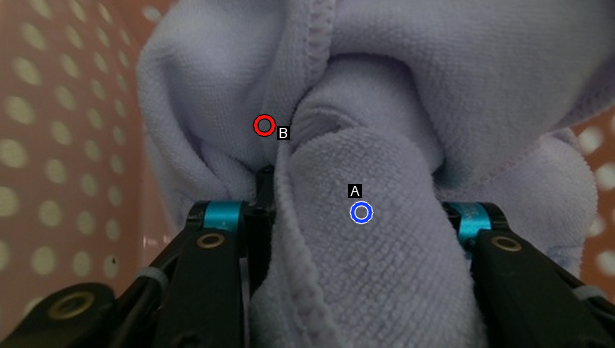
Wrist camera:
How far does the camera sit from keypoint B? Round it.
10 cm
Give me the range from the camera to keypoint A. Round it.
6 cm
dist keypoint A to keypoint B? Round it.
5 cm
